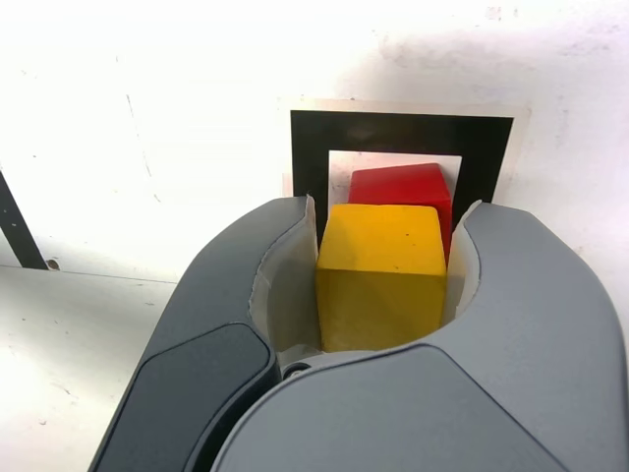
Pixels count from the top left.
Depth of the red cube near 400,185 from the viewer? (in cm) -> 16.4 centimeters
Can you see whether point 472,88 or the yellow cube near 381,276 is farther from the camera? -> point 472,88
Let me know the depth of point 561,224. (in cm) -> 18.5 centimeters
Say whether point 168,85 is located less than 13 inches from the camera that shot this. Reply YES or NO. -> YES
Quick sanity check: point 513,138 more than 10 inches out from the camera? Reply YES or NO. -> NO
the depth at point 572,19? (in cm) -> 14.2 centimeters
